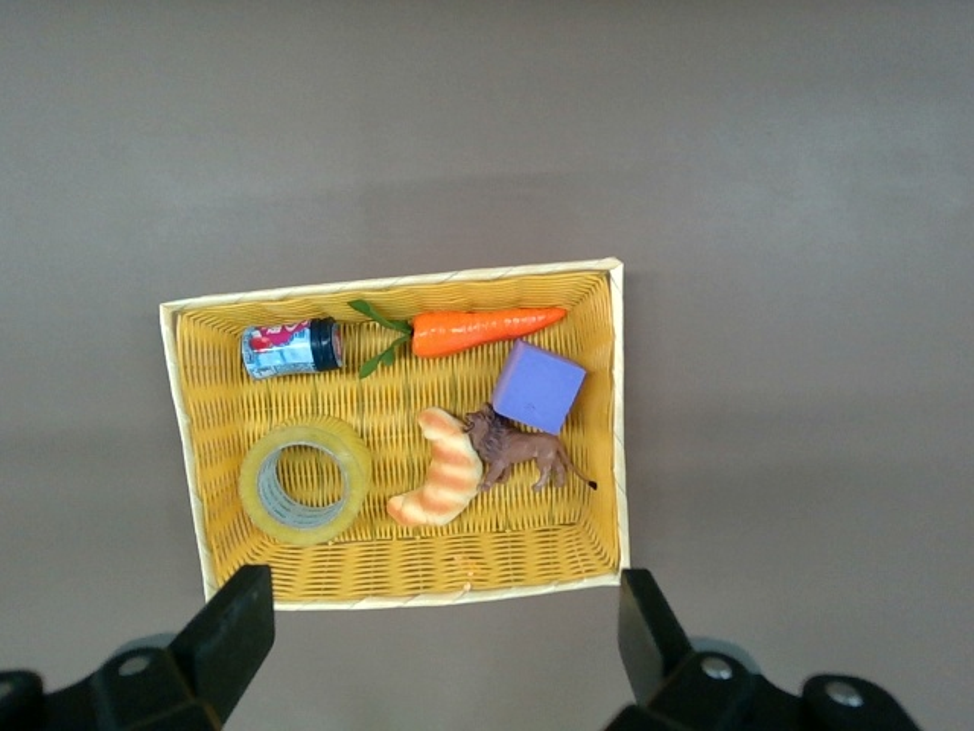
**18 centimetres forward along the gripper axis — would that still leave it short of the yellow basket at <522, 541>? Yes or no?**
Yes.

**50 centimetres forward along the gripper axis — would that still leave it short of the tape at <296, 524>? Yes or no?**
No.

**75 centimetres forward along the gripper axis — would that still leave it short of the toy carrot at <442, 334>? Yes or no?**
No.

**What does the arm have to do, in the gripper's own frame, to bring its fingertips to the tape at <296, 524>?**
Measured from the fingertips in the gripper's own frame, the tape at <296, 524> lies 16.4 centimetres to the left, 12.6 centimetres down and 36.3 centimetres forward.

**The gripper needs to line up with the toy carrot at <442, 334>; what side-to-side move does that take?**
Looks like 2.9 centimetres to the left.

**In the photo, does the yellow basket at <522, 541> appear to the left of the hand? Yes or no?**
No.

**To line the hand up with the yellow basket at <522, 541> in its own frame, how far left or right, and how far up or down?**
It's 4.5 centimetres to the right and 15.4 centimetres down.

